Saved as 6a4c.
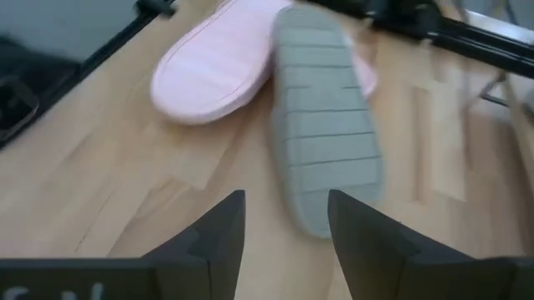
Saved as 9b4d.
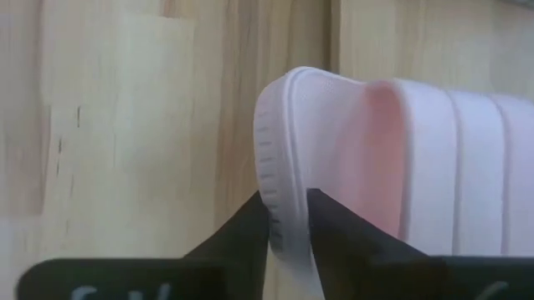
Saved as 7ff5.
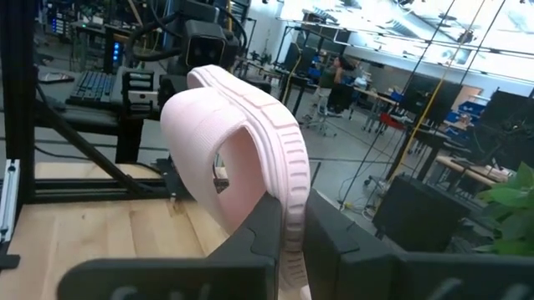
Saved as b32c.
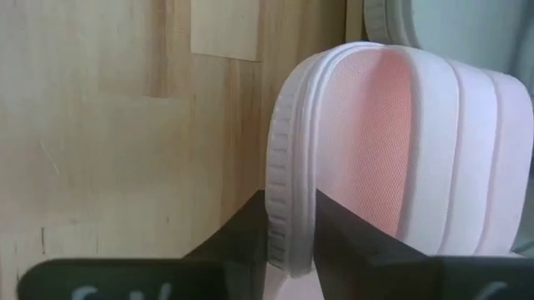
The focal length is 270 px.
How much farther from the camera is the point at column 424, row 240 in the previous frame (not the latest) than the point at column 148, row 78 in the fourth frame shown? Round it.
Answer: 219 centimeters
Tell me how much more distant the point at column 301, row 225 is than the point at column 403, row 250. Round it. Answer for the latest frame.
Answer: 2 centimeters
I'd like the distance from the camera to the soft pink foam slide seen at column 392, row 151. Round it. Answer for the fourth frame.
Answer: 11 centimeters
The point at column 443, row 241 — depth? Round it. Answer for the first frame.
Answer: 28 centimeters
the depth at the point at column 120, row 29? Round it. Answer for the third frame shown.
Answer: 358 centimeters
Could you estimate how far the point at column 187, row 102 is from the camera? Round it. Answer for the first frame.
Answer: 27 centimeters
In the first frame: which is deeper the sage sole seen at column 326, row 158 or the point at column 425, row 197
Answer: The point at column 425, row 197
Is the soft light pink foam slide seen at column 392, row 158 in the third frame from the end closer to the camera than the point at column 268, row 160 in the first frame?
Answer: Yes
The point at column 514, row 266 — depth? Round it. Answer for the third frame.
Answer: 4 centimeters
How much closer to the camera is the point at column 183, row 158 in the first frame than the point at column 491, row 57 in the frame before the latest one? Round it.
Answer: 366 centimeters
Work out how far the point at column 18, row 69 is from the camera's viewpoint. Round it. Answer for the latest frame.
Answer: 11 centimeters
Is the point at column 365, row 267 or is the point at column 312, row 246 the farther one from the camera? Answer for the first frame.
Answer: The point at column 312, row 246
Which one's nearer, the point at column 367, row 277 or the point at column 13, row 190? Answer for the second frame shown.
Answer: The point at column 367, row 277
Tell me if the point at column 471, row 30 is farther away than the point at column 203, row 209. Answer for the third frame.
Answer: Yes
